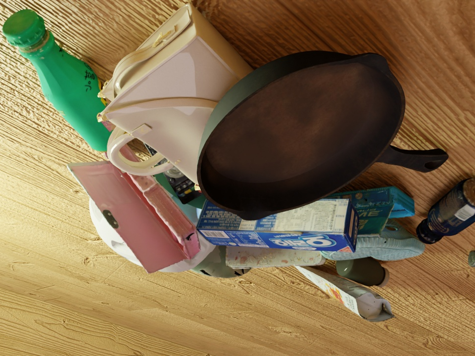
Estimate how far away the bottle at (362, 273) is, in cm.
95.9
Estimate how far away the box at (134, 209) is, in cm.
68.6
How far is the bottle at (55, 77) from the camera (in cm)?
57.8
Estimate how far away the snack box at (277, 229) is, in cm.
63.5
